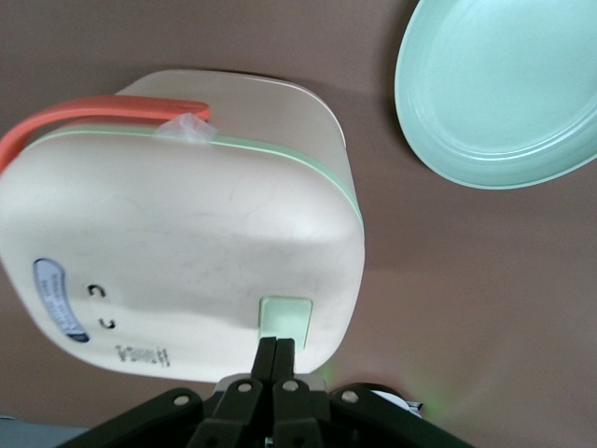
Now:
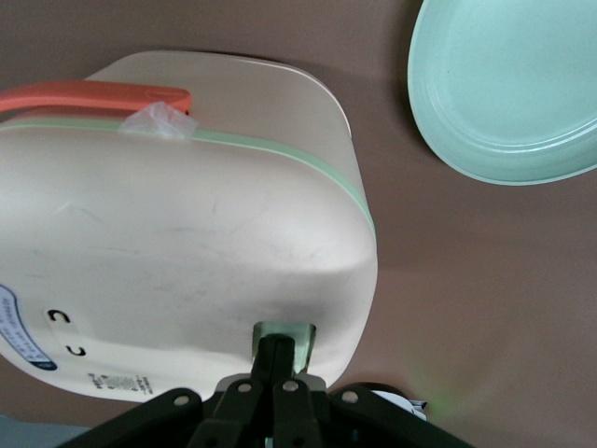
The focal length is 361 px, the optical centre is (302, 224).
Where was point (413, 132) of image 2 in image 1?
[402, 141]
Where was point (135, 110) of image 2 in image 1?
[167, 119]
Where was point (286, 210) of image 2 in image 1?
[288, 199]
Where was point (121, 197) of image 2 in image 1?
[156, 187]
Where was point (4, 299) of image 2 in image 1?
[53, 274]
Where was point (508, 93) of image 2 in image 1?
[485, 107]
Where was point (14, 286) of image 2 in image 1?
[63, 262]
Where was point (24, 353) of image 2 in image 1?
[63, 325]
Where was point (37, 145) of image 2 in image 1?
[90, 146]
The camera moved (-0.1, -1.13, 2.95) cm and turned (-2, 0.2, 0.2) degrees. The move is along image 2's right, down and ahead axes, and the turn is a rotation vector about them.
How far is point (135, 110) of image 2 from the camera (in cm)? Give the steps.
In image 1: (167, 119)
Lens distortion: small
Corrected for the turn = (167, 119) rotated by (2, -0.2, -0.2) degrees = (164, 106)
Shift in x = 164 - 135 = 29 px
Pixels from centre = 164 - 302 = -138 px
Depth = (focal length * move right - pixels from centre * move ahead) / shift = (361 * (-0.1) - (-138) * 2.95) / 29 = (-36.1 - (-407.1)) / 29 = 371 / 29 = 12.8 cm
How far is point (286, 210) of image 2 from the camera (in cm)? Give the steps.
In image 1: (288, 199)
Lens distortion: small
Corrected for the turn = (288, 199) rotated by (2, -0.2, -0.2) degrees = (287, 186)
Shift in y = 186 - 210 = -24 px
Pixels from centre = 186 - 224 = -38 px
Depth = (focal length * move down - pixels from centre * move ahead) / shift = (361 * (-1.13) - (-38) * 2.95) / (-24) = (-407.93 - (-112.1)) / (-24) = -295.83 / (-24) = 12.3 cm
